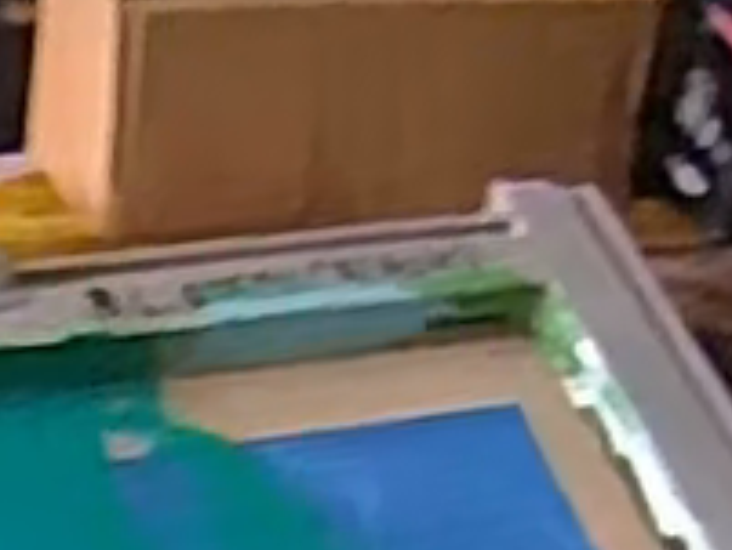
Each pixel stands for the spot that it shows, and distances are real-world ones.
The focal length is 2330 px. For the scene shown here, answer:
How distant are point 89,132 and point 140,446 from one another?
0.134m

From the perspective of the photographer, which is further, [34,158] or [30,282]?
[34,158]

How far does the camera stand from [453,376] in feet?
2.666

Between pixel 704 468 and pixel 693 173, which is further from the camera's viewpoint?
pixel 693 173

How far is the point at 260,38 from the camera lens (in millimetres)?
833

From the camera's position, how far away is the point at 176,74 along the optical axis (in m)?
0.829

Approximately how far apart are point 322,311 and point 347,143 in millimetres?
87

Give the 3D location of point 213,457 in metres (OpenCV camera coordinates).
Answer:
(-0.051, 0.060, 0.769)

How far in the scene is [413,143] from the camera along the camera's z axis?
0.879 metres

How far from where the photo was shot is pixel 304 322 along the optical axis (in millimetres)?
802

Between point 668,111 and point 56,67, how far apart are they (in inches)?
9.66

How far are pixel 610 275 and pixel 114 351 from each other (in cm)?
18.1

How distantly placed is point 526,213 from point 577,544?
0.470ft

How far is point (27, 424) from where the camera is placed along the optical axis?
0.759 m

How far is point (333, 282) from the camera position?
81.3 cm

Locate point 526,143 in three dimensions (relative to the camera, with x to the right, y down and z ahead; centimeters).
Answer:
(6.2, -5.1, 90.3)

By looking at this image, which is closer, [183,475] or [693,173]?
[183,475]

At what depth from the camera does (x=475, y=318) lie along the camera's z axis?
32.79 inches

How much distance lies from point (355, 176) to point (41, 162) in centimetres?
12.4

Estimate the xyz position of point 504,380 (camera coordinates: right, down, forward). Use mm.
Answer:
(48, 37, 816)

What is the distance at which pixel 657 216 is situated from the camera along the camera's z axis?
0.952 m
